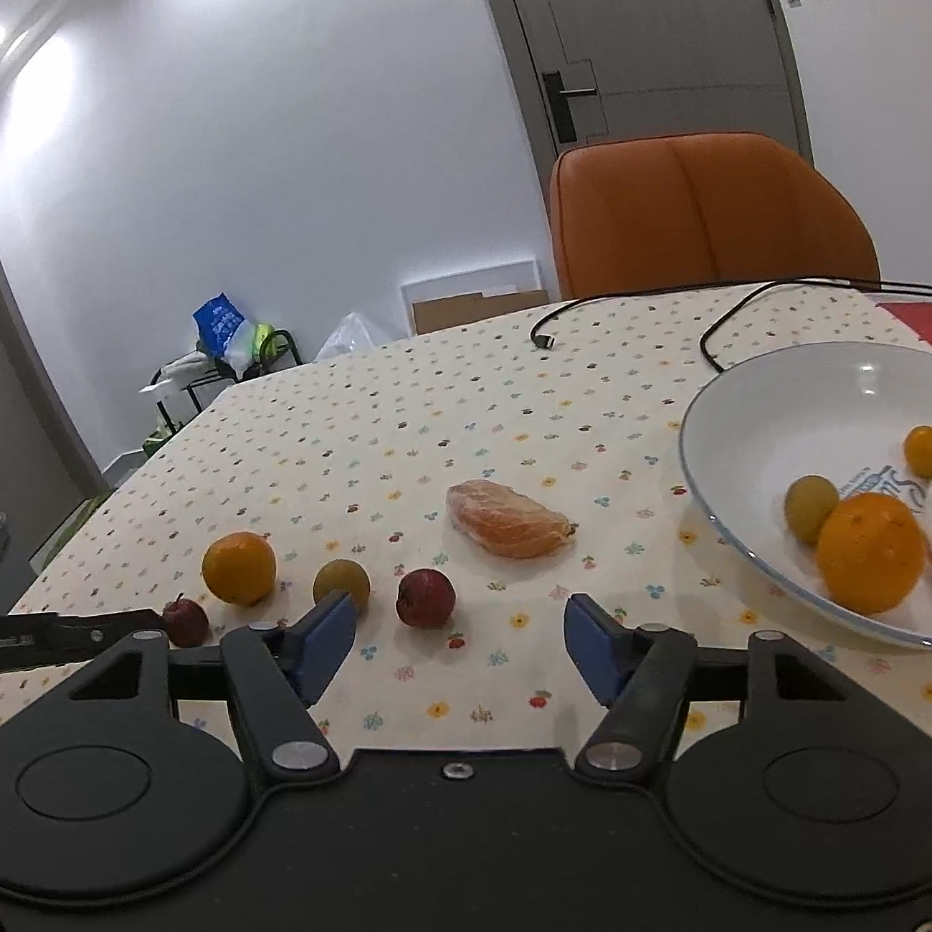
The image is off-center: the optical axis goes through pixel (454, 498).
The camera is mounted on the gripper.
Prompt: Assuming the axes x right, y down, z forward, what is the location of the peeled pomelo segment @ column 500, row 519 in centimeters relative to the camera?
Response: [1.7, 1.8, 22.2]

